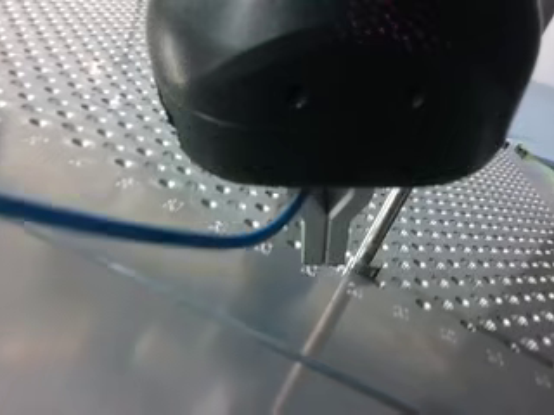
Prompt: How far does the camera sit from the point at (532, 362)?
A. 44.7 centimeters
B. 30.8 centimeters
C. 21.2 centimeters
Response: C. 21.2 centimeters

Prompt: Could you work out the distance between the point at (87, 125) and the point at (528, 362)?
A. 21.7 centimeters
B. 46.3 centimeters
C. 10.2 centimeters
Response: A. 21.7 centimeters

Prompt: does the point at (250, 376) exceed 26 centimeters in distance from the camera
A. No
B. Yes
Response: A. No

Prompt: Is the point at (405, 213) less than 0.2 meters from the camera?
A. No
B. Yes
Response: A. No

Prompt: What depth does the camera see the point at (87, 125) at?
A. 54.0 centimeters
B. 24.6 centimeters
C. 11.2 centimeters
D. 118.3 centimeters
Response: B. 24.6 centimeters

